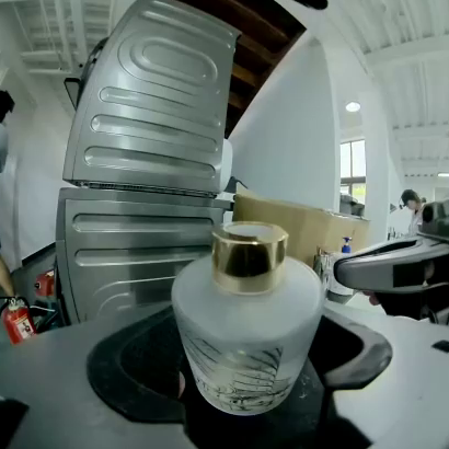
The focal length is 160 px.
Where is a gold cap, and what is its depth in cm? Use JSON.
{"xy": [249, 250], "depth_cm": 6.0}
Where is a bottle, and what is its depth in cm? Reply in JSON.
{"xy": [249, 304], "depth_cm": 6.1}
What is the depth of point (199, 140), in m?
0.491
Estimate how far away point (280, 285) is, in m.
0.072
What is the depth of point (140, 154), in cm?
39.3
